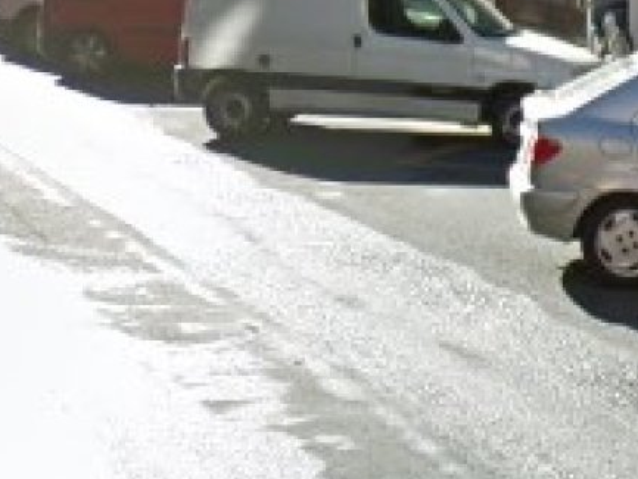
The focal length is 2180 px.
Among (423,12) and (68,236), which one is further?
(423,12)

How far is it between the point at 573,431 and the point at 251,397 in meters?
1.64

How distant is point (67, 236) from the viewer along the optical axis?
15501 mm

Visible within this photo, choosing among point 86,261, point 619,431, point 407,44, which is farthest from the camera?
point 407,44

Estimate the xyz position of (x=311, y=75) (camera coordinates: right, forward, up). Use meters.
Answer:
(-0.07, 20.59, 1.55)

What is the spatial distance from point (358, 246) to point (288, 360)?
3669 mm

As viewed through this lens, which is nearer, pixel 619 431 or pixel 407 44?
pixel 619 431

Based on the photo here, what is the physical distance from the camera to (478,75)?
20.1 metres

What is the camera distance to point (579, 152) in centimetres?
1354

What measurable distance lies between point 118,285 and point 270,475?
4.49 meters

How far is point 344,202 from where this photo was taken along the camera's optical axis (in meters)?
17.2

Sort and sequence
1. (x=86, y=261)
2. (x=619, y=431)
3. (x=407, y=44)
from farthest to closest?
(x=407, y=44)
(x=86, y=261)
(x=619, y=431)

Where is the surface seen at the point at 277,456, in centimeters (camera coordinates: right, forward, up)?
(-18, 966, -96)

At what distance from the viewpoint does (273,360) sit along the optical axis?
1153 cm

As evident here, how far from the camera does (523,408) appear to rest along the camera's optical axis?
413 inches

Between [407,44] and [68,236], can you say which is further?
[407,44]

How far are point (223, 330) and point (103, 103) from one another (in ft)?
41.2

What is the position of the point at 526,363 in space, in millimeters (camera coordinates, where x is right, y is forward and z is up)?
(1091, 11491, -651)

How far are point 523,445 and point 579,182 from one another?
4026 mm

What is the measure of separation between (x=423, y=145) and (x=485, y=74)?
39.7 inches

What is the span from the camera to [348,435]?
32.8 ft

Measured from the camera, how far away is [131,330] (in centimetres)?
1233

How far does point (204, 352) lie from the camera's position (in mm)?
11752
